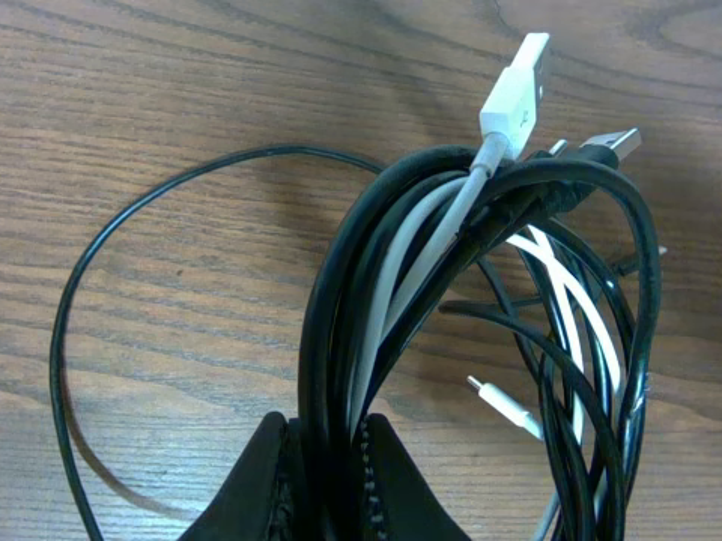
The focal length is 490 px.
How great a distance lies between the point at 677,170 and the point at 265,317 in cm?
26.5

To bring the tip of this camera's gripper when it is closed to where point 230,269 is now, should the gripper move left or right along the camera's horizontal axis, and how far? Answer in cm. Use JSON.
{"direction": "left", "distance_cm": 6.1}

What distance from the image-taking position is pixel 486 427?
10.48 inches

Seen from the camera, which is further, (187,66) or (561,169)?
(187,66)

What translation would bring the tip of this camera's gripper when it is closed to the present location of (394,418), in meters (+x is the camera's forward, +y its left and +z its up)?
(0.162, -0.024, -0.044)

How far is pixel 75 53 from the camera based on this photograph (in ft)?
0.816

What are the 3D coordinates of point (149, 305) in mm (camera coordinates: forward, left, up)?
(240, 107, -18)

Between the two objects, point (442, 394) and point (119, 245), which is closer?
point (119, 245)

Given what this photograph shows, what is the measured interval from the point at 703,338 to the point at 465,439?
15.8cm

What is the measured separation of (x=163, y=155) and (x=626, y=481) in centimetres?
24.2

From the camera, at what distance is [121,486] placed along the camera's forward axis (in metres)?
0.227

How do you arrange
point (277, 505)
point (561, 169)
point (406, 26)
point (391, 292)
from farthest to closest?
point (406, 26), point (561, 169), point (391, 292), point (277, 505)

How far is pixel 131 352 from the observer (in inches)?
9.27

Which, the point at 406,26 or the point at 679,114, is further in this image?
the point at 679,114

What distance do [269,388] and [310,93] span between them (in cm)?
16.1

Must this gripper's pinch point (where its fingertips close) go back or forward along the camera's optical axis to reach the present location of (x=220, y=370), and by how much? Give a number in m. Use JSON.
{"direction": "forward", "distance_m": 0.148}

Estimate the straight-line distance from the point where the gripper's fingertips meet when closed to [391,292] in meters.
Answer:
0.032

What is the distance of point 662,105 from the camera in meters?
0.315

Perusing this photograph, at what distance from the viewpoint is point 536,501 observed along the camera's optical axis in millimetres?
266

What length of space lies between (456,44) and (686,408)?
250mm

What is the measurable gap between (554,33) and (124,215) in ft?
0.901

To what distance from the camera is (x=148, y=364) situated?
23.6 cm

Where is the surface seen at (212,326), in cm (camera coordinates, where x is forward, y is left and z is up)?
(24.5, 7.6, -2.9)

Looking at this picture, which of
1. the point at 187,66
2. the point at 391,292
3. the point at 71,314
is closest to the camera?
the point at 391,292

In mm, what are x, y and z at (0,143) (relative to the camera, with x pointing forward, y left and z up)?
(236, 184, 65)

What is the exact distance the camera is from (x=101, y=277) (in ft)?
0.778

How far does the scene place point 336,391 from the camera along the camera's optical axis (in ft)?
0.276
